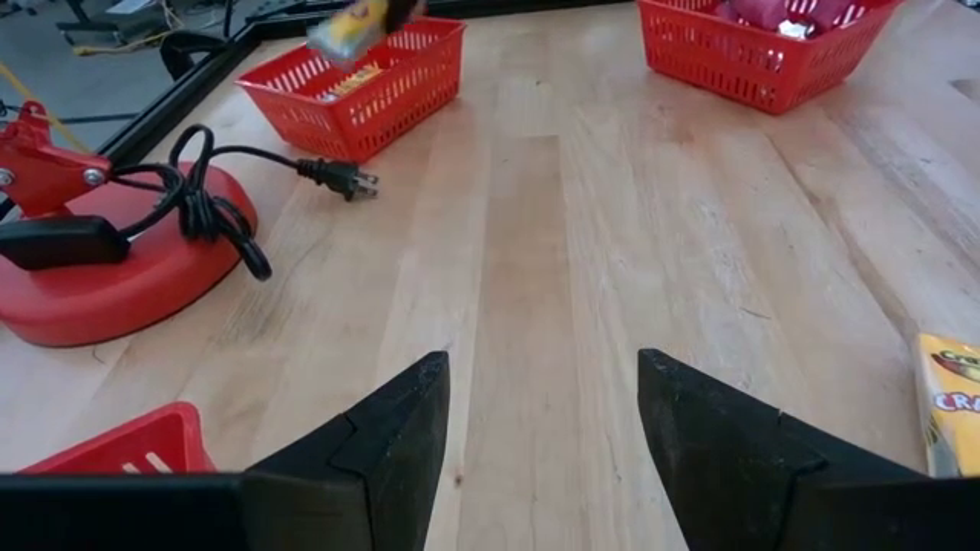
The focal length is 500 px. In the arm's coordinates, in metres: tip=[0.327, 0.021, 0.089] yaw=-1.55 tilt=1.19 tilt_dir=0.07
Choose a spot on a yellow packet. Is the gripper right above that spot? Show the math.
Yellow packet: pixel (947, 374)
Where the gripper would land: (554, 543)
Error right in the image ≈ 0.155 m
Error up in the image ≈ 0.049 m
Image right, in the arm's axes = (cos(yaw), sin(yaw)) = (cos(-1.55), sin(-1.55)) = (0.021, -1.000)
Image up, in the arm's axes = (-sin(yaw), cos(yaw)) = (1.000, 0.021)
Move = error right × image right + error up × image up = 0.155 × (0.021, -1.000) + 0.049 × (1.000, 0.021) = (0.052, -0.154) m
Target = tip + move = (0.327, 0.021) + (0.052, -0.154) = (0.379, -0.133) m
Length of the move = √(0.052² + (-0.154)²) = 0.163 m
Lined up (within 0.02 m)? 0.163 ≥ 0.02, so no
